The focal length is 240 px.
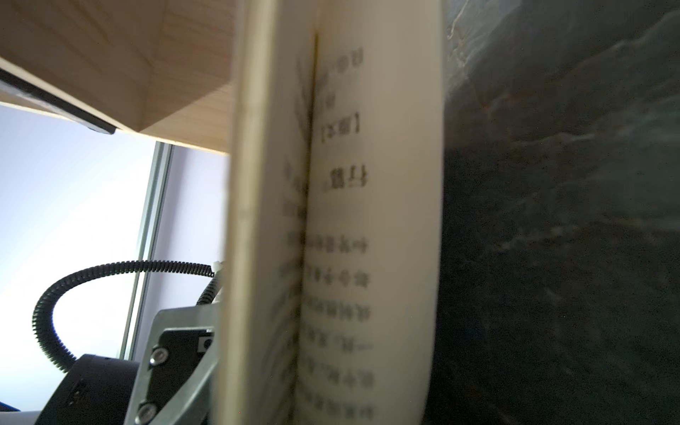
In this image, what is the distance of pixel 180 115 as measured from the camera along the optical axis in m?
0.207

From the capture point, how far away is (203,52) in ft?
0.697

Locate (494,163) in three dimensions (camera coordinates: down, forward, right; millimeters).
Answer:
(-15, 94, 59)

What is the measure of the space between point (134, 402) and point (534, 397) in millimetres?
161

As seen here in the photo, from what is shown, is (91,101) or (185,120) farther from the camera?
(185,120)

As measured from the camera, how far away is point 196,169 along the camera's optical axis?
62.3cm

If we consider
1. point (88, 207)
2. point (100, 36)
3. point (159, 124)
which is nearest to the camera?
point (100, 36)

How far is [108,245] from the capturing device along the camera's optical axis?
585 millimetres

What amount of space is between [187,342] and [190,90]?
0.189 metres

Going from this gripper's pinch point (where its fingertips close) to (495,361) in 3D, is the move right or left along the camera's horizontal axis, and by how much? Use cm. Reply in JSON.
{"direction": "right", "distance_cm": 5.1}

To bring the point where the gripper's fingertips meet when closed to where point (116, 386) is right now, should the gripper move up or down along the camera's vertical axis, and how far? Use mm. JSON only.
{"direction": "down", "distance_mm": 66}

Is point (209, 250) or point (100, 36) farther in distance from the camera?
point (209, 250)

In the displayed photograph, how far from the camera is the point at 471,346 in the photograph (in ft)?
0.294

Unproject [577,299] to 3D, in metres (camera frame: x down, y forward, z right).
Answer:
(0.023, 0.061, 0.060)

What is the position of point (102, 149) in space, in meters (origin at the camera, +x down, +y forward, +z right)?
(-0.125, 0.583, -0.593)

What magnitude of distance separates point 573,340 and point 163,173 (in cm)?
73.7

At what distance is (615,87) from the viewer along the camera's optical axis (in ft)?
0.199

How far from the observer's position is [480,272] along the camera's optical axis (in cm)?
9.2

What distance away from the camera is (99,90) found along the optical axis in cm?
15.1

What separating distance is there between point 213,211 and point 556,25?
0.695 m

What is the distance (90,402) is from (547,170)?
10.60 inches

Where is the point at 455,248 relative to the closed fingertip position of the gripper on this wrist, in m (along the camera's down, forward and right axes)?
(-0.032, 0.012, 0.051)

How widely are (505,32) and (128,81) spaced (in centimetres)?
23.7

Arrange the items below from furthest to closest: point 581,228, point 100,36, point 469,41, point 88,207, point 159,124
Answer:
point 88,207
point 159,124
point 100,36
point 469,41
point 581,228

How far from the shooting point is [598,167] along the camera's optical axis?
0.062 meters

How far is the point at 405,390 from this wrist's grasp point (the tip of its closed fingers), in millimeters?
43

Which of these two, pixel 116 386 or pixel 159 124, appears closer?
pixel 116 386
